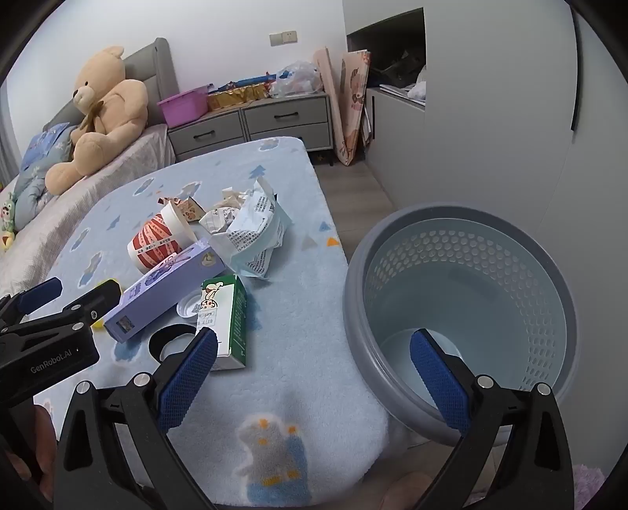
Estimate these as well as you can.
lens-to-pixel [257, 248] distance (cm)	22.7
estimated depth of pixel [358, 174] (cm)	128.8
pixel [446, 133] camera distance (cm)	51.7
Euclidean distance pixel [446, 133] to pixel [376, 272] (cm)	53.9
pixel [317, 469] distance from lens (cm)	12.0
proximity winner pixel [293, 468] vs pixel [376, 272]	pixel [293, 468]
